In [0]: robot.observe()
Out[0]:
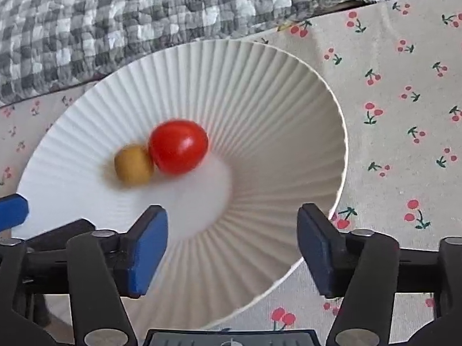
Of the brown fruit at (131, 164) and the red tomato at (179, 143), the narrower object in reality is the brown fruit.
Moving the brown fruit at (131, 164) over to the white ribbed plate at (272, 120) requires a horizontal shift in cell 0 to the right.
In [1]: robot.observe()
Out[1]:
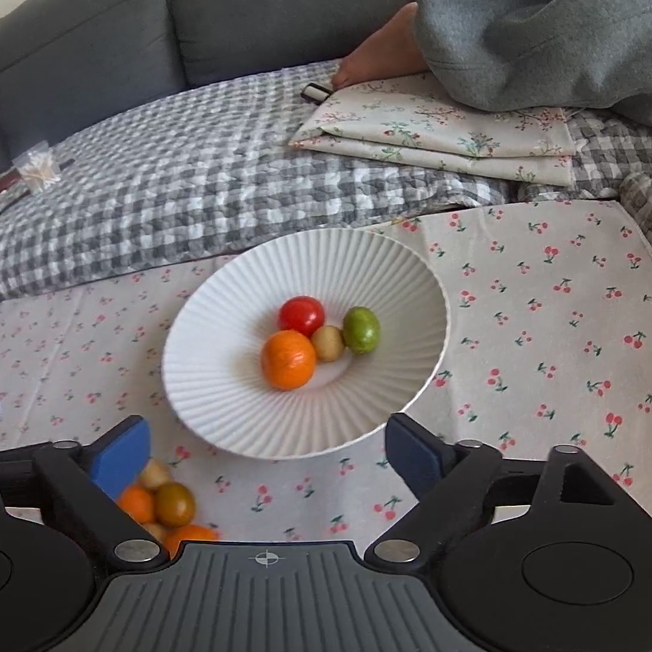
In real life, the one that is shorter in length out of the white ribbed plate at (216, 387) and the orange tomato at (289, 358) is the orange tomato.
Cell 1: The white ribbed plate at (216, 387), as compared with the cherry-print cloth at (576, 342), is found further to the left in the image.
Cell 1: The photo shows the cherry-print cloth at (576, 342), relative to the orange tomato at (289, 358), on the right.
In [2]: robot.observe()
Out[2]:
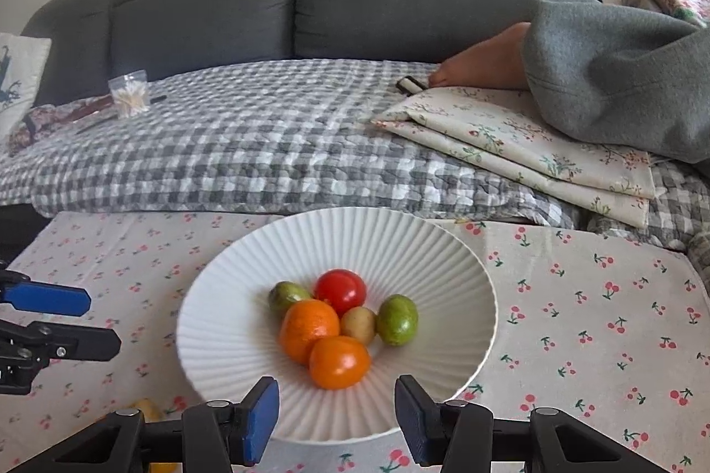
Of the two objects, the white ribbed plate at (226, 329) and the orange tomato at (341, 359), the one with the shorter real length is the orange tomato.
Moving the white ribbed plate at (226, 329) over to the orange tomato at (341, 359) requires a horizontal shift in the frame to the right.
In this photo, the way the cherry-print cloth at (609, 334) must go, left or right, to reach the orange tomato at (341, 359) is left.
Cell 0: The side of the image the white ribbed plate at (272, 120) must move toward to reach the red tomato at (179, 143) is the left.
